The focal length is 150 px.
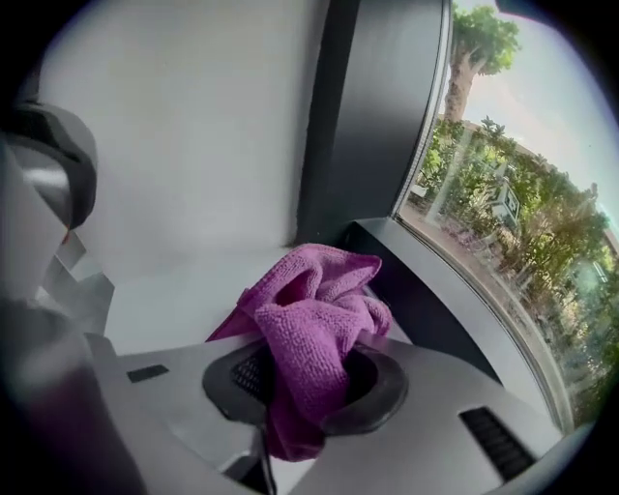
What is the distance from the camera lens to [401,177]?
0.138 metres

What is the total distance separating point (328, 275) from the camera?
10.6 centimetres

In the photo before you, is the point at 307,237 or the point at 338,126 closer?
the point at 338,126

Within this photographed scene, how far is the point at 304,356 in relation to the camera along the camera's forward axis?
0.164 feet

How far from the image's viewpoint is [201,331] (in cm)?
9.8

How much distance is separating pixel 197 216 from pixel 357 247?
16.3cm

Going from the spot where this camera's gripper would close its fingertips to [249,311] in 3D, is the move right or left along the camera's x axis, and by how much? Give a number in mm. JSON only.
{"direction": "left", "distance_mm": 32}

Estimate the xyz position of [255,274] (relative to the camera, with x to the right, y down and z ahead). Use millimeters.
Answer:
(-58, 26, 151)

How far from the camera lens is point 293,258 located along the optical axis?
9.0cm

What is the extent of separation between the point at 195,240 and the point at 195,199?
0.043 metres

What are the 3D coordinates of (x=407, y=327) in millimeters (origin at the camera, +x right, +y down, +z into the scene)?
(92, 72, 112)

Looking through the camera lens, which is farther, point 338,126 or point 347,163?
point 347,163

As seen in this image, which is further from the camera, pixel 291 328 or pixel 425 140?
pixel 425 140

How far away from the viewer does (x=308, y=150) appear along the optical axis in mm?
115

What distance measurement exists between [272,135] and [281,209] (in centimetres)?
7.2

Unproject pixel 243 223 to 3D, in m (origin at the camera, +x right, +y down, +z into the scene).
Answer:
(-0.068, -0.027, 0.142)

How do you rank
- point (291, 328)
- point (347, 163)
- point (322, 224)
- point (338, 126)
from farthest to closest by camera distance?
point (322, 224)
point (347, 163)
point (338, 126)
point (291, 328)

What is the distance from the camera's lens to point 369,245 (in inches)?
5.54

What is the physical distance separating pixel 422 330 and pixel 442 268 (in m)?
0.066

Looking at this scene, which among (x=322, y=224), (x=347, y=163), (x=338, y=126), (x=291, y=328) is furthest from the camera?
(x=322, y=224)

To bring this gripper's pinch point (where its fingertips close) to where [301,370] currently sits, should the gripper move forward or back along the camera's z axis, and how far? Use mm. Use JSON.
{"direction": "back", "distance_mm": 57}

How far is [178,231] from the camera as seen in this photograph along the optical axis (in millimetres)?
111

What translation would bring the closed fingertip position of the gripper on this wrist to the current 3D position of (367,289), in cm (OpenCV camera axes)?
(6.9, -1.1, 4.1)

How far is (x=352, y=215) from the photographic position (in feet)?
0.466

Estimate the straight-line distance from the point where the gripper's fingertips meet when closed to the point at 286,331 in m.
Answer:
0.053

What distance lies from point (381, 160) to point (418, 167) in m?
0.071

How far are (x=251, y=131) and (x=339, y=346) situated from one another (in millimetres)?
153
